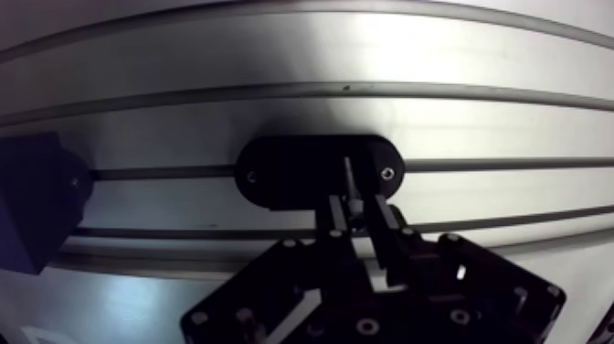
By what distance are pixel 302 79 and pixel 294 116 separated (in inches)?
0.91

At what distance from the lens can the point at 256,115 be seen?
20.5 centimetres

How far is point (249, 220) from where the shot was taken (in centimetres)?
23.6

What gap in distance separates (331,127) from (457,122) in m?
0.08

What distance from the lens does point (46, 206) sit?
19.3 cm

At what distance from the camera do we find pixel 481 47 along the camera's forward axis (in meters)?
0.18

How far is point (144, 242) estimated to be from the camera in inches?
9.82

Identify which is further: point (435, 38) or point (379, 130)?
point (379, 130)

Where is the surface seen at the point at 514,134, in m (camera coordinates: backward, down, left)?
(-0.206, -0.029, -0.152)

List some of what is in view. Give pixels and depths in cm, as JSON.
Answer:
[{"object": "blue block", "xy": [33, 206], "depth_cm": 17.9}, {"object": "black holder", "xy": [282, 174], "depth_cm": 20.6}]

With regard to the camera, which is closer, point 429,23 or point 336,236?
point 336,236

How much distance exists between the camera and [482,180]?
222 millimetres

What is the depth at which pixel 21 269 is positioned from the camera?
17.5 centimetres

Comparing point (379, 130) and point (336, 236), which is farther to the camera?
point (379, 130)

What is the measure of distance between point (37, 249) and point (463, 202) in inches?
11.56

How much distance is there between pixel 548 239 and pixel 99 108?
37.3 centimetres

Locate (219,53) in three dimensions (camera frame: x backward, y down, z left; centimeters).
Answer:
(-18.8, -6.9, 4.2)

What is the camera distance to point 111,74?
19.2 cm
